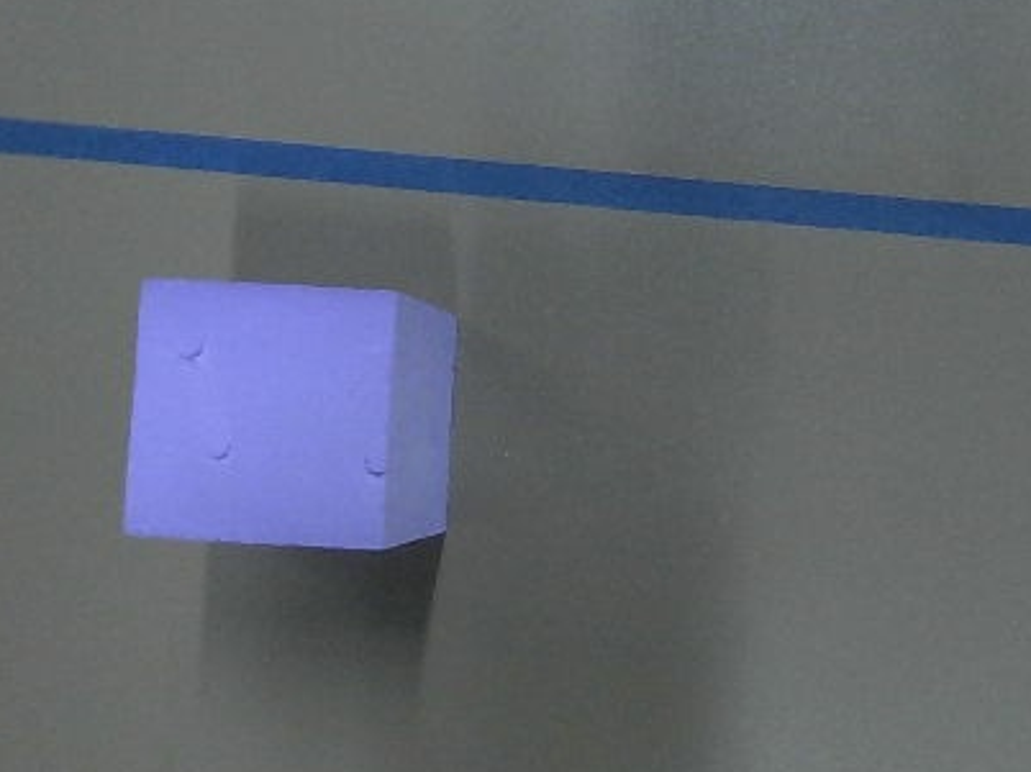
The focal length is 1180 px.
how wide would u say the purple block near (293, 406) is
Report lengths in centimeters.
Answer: 8.0 cm
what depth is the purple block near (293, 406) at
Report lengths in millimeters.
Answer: 274 mm
